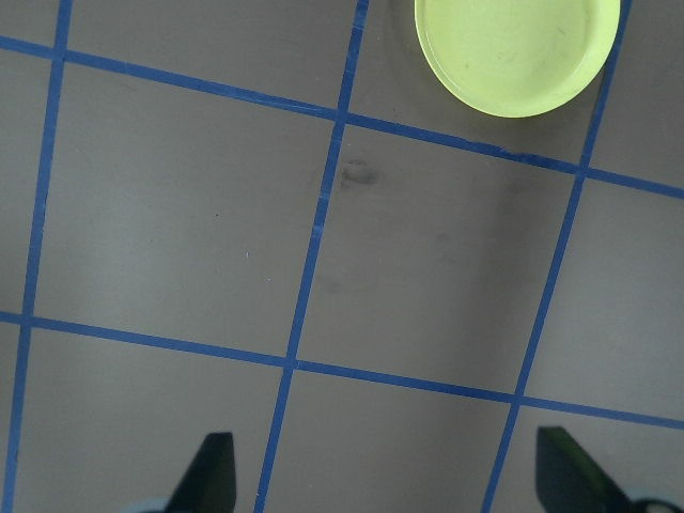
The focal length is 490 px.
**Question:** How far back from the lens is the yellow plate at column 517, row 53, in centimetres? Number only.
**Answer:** 44.5

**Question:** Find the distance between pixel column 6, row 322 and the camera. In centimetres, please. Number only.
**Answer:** 45.1

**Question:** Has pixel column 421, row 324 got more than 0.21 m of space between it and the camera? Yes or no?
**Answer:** Yes

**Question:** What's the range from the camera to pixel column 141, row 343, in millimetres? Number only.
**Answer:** 466

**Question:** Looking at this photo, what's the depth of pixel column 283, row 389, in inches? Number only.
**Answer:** 19.2

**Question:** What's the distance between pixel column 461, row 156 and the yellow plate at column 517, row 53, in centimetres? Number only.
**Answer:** 10.3

